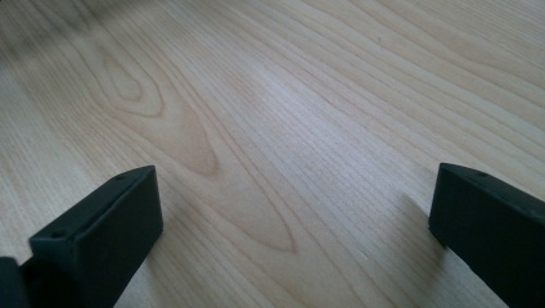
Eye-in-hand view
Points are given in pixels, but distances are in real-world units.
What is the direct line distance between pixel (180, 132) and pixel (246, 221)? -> Best guess: 4.9 centimeters.
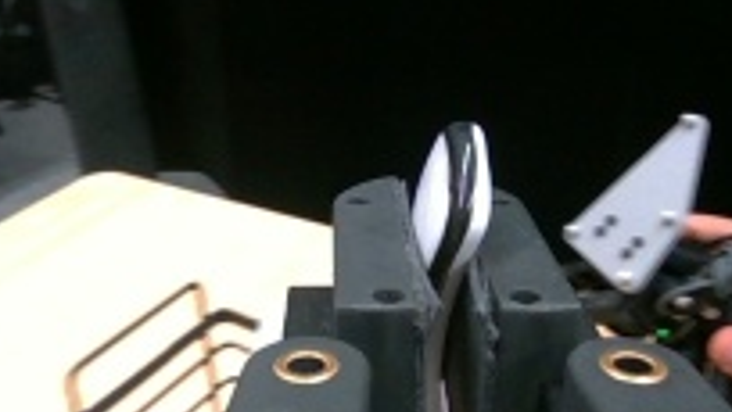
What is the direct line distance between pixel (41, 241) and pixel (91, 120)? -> Best guess: 101.5 centimeters.
